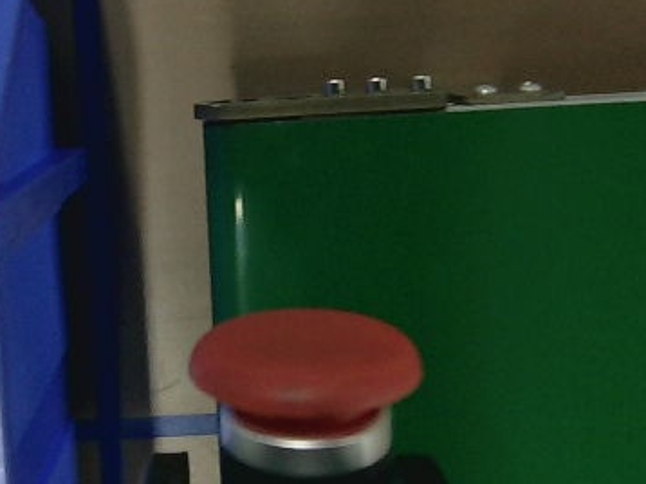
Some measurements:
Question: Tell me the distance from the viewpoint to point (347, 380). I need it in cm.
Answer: 14.0 cm.

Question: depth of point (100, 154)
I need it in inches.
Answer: 12.3 in.

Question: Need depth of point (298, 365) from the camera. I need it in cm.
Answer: 14.3 cm.

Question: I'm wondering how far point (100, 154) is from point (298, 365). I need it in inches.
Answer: 7.7 in.

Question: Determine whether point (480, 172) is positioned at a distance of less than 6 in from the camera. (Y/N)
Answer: N.

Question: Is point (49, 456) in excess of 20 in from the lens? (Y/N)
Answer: N.

